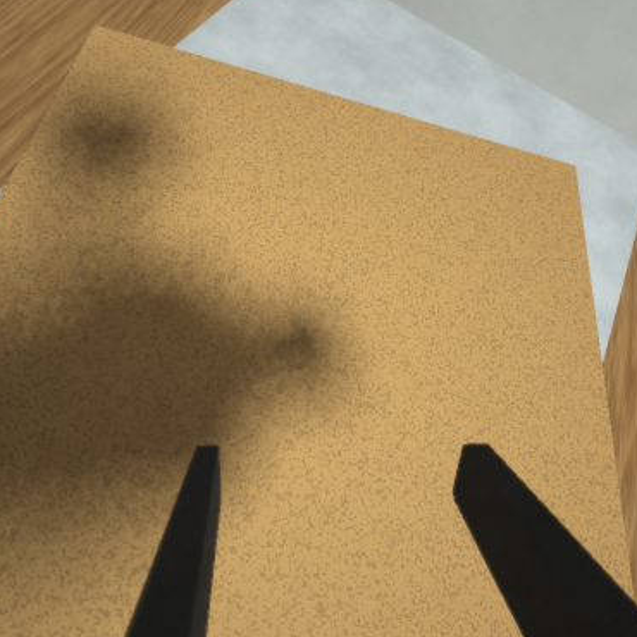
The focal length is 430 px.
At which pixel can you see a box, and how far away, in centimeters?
(269, 346), 15.7 centimeters

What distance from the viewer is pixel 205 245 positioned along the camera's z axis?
16.5 cm

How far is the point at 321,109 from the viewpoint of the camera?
0.21 m

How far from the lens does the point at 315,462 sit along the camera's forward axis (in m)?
0.15

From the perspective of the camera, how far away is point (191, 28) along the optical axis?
1.013 feet

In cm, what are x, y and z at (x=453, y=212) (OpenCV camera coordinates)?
(6.0, -4.9, 20.7)

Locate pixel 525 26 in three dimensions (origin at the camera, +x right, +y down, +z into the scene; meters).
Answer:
(0.226, -0.326, 0.516)

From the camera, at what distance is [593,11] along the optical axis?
487 millimetres

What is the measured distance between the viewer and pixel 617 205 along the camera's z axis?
35.2 centimetres

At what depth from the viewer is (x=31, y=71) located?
25.7 centimetres

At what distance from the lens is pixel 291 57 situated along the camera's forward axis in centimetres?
32.4
